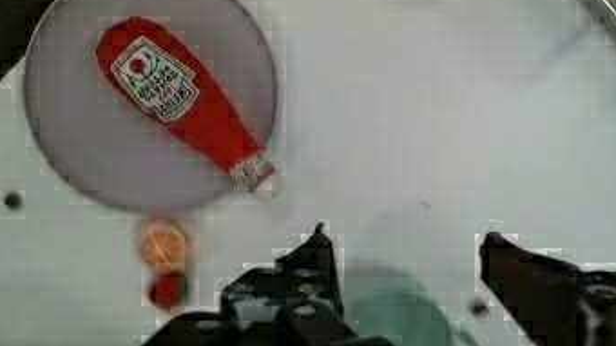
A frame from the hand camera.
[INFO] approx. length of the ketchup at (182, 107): 0.191 m
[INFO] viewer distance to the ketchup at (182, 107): 0.489 m
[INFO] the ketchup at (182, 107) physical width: 0.060 m
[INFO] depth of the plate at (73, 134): 0.527 m
